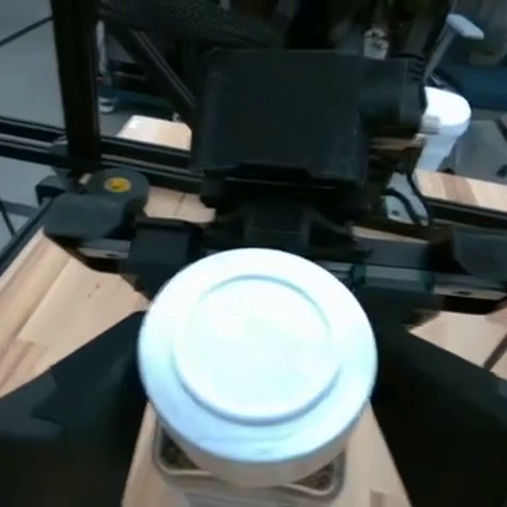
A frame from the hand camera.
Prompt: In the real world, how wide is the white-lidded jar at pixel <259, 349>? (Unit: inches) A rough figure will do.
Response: 2

